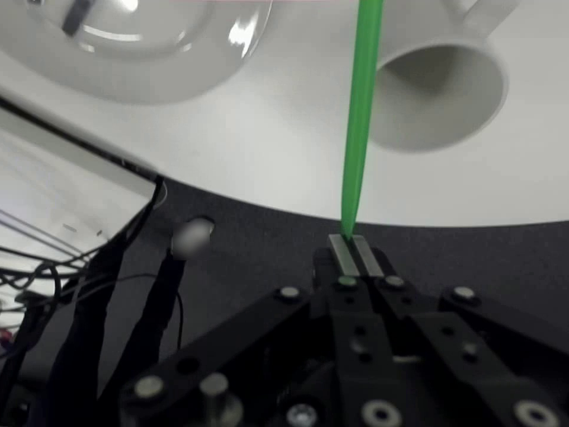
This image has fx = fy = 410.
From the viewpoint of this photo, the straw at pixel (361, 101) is 151 mm away.
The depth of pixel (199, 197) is 1880 mm.
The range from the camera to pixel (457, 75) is 279 mm.
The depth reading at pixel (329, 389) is 83 mm.
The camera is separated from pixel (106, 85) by 354 mm.
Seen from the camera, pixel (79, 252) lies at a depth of 614 mm.
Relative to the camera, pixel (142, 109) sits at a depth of 407 mm.
